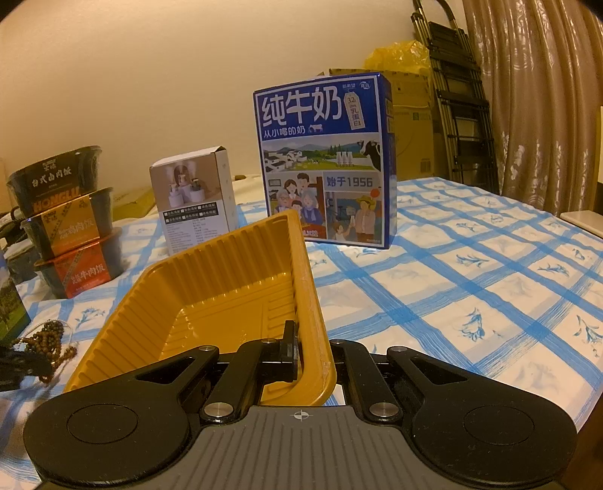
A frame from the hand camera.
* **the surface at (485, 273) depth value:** 33.8 centimetres
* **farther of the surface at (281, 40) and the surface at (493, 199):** The surface at (281, 40)
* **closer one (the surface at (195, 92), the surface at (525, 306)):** The surface at (525, 306)
